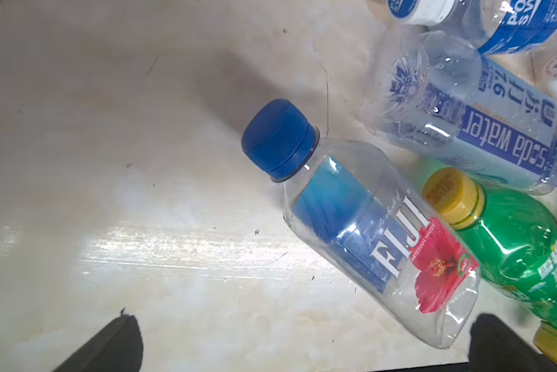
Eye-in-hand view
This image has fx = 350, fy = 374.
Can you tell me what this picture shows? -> A clear Fiji bottle with a blue cap lies on a shiny, pale surface beside several other plastic bottles, including a green one with a yellow cap, with dark gripper tips at the bottom edge.
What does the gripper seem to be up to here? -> It seems to be reaching toward a group of plastic bottles, perhaps to pick one up.
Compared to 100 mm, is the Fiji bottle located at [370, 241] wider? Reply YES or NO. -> NO
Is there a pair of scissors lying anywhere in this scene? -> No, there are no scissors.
